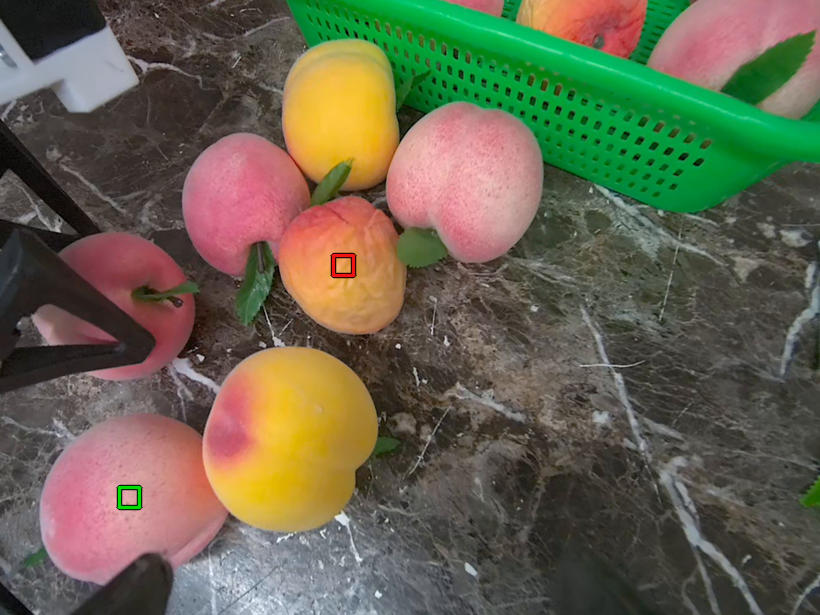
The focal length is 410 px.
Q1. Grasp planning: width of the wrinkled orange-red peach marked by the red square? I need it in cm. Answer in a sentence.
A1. The wrinkled orange-red peach marked by the red square is approximately 6.2 centimetres in width.

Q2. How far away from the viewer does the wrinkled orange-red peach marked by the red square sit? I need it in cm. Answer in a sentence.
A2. The z-distance from the camera to the wrinkled orange-red peach marked by the red square is 20.3 centimetres.

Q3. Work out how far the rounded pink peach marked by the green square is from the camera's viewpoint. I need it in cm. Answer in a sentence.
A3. Along the camera's viewing axis, the rounded pink peach marked by the green square is 17.5 centimetres out.

